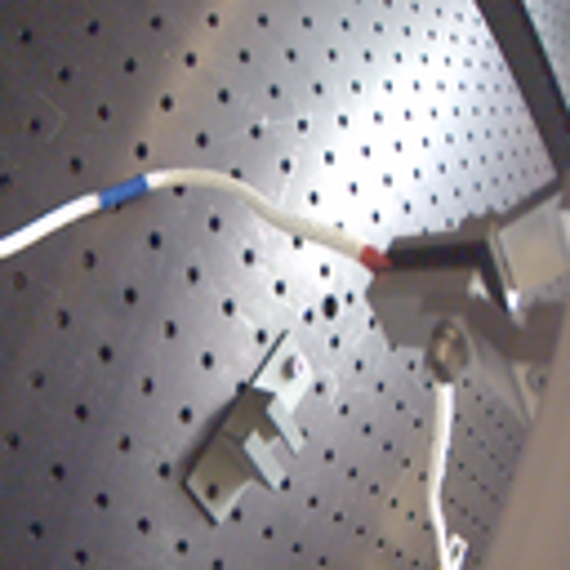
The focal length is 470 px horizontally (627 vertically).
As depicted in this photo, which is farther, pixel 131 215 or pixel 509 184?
pixel 509 184

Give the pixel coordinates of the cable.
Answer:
(238,193)

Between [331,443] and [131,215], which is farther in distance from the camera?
[331,443]

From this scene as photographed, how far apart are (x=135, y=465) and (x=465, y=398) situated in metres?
0.28

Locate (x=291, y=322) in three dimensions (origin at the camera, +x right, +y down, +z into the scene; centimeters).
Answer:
(0.1, 1.5, 27.5)

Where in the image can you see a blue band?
(131, 193)

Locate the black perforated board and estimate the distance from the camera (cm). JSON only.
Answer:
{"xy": [202, 95], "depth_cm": 24.1}

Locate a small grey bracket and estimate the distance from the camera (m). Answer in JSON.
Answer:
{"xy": [256, 451], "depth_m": 0.226}

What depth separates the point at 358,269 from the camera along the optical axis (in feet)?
1.01

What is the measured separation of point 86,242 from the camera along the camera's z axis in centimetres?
20.6

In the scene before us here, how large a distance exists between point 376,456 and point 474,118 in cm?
24.4

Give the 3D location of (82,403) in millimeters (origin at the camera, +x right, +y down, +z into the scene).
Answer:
(-97, 41, 204)

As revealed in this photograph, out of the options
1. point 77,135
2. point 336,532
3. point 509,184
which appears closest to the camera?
point 77,135

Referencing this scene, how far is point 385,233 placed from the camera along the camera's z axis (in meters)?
0.32

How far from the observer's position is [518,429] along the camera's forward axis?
0.44 m

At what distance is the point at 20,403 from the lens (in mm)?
186

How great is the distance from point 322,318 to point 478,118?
23.1 cm

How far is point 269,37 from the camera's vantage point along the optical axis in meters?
0.27

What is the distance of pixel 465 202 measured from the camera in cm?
38.2

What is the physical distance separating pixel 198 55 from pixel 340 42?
0.11 metres

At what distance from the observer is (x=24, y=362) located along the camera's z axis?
188 millimetres
